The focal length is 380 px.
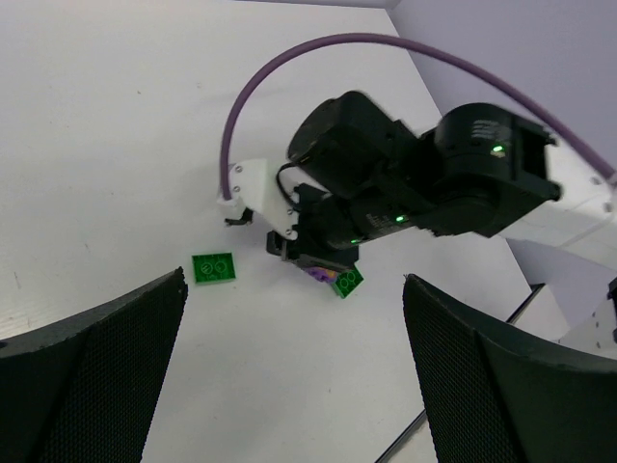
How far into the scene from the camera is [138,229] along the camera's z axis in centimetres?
41.6

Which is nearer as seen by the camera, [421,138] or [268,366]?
[421,138]

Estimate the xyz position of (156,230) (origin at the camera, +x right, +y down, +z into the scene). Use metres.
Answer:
(-0.170, -0.004, 0.426)

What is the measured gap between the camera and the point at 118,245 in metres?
0.400

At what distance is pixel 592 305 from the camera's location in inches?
30.21

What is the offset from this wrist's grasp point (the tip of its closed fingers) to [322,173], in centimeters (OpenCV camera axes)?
(1.7, -6.1, 12.2)

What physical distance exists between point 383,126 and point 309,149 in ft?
0.171

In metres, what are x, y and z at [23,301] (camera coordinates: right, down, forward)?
(-0.261, 0.062, 0.344)

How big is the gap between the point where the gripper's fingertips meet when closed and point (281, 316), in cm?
33.7

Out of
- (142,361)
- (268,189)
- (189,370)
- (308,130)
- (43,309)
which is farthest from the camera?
(189,370)

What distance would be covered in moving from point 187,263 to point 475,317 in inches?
15.00

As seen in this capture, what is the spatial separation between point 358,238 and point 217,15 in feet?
1.471

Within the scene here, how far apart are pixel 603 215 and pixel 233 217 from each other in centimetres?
27.0

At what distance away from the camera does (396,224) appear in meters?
0.299

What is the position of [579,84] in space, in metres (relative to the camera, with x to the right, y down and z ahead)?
(0.480, -0.263, 0.657)

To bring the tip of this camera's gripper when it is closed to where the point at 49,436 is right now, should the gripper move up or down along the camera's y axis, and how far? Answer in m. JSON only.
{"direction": "down", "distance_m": 0.022}

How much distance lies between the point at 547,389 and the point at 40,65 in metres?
0.532

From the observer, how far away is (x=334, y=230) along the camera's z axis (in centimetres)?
33.7

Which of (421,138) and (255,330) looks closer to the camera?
(421,138)

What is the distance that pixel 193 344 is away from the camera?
40.9 cm

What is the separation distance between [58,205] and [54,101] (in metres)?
0.122

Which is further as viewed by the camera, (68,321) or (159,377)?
(159,377)

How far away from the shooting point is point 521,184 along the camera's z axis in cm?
22.6

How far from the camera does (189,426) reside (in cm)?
38.3

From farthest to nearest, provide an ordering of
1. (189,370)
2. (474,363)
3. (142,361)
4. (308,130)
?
(189,370) → (308,130) → (142,361) → (474,363)

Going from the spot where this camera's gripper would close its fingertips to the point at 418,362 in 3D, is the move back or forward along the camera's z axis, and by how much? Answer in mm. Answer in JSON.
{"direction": "back", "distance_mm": 23}

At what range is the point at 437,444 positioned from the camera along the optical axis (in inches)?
4.27
